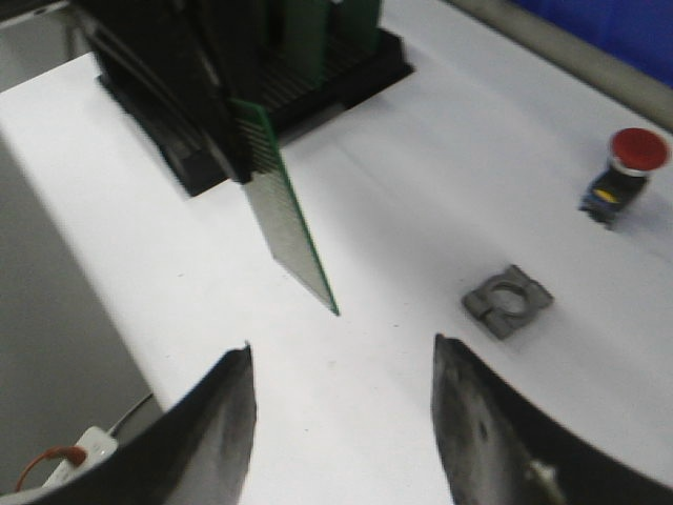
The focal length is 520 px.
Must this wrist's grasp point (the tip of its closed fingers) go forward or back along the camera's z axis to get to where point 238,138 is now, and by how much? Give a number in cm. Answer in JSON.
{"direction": "forward", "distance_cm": 5.6}

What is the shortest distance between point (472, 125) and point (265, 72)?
0.204m

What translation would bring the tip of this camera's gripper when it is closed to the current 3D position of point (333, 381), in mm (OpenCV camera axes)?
(-3, 66, 243)

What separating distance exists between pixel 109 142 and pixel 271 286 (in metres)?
0.235

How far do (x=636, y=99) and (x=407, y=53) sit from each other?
224 millimetres

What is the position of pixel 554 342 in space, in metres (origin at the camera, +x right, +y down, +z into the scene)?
(0.155, 0.072, 0.366)

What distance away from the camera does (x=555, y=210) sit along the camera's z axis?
428 millimetres

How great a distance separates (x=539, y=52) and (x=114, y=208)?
1.460ft

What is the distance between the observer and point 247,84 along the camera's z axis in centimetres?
16.9

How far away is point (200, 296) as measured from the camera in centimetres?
40.2

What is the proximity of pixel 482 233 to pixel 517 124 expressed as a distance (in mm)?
130

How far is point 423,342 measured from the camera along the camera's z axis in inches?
14.64

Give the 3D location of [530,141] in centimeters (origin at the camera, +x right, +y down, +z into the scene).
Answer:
(17.9, -9.0, 47.1)

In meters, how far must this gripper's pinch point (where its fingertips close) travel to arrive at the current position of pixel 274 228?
0.096

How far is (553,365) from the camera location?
1.172 ft

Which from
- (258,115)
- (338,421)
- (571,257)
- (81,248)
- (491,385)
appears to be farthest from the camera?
(81,248)

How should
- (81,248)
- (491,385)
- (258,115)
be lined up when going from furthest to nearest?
1. (81,248)
2. (258,115)
3. (491,385)

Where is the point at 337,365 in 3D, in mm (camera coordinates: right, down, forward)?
(3, 88, 366)

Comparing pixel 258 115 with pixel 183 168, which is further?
pixel 183 168

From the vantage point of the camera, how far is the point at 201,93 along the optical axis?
0.534ft

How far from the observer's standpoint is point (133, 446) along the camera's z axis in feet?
0.252

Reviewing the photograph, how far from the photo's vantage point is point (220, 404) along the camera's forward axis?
0.088 meters

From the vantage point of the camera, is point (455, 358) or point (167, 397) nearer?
point (455, 358)

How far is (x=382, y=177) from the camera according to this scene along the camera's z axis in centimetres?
46.0

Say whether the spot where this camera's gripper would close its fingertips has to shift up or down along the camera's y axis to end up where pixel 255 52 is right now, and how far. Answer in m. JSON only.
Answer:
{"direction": "up", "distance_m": 0.093}

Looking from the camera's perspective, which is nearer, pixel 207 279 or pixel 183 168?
pixel 207 279

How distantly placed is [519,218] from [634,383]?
14.6cm
